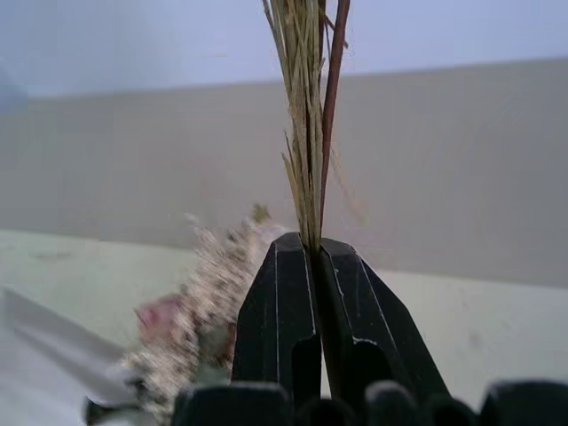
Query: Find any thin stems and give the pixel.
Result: (312, 133)
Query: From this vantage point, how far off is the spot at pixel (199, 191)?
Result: 48.4 cm
